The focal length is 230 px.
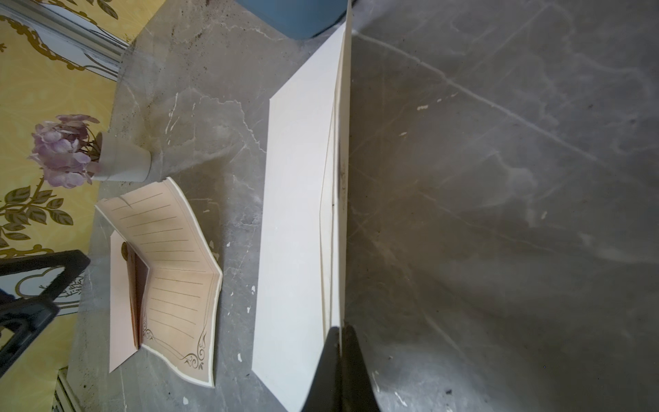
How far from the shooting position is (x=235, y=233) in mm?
226

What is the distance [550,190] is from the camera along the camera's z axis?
4.06 inches

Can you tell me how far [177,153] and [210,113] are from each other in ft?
0.276

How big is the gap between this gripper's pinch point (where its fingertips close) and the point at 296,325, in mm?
83

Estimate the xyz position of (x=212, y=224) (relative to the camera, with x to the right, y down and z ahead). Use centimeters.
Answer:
(-13.4, 1.7, 25.0)

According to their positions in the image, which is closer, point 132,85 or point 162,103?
point 162,103

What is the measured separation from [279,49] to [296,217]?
0.162 meters

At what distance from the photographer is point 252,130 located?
23.3 centimetres

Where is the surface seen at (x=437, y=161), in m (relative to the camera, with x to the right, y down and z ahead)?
(0.057, -0.024, 0.131)

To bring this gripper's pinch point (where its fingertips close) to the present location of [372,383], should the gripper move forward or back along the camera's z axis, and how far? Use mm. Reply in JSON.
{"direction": "forward", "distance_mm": 39}

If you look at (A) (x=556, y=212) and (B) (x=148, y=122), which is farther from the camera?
(B) (x=148, y=122)

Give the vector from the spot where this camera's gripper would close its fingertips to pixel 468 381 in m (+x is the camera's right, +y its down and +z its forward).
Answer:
(0.062, 0.027, 0.015)

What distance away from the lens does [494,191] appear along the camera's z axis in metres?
0.114

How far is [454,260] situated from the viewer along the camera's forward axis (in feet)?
0.393

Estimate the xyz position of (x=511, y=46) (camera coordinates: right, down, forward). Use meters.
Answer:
(0.090, -0.077, 0.119)

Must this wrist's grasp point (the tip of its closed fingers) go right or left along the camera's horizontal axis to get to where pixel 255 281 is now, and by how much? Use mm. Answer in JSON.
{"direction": "left", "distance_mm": 71}

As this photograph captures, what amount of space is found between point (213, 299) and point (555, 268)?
10.07 inches

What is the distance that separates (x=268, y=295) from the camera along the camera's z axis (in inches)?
7.42

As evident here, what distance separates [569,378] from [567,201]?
0.220 feet

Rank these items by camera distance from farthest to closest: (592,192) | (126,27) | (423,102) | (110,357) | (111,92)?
(111,92)
(126,27)
(110,357)
(423,102)
(592,192)

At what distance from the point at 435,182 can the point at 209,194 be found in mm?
240

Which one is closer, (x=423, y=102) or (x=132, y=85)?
(x=423, y=102)

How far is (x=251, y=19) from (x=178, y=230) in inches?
9.21

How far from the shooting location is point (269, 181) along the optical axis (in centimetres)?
20.6

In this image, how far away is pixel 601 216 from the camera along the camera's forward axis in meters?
0.093

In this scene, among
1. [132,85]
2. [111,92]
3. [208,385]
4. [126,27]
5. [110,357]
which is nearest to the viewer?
[208,385]

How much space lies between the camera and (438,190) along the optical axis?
12.9cm
